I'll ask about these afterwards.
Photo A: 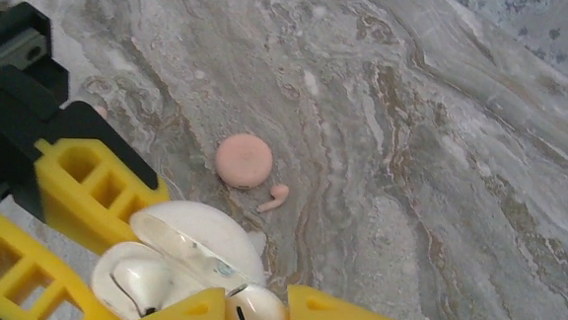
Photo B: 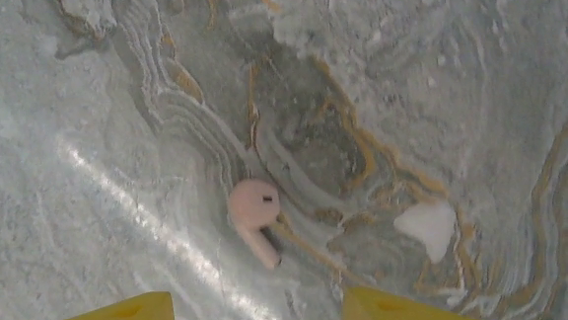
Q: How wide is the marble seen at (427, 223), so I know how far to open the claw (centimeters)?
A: About 1.9 centimetres
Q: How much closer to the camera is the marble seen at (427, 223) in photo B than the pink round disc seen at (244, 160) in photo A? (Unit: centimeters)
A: 19.5 centimetres
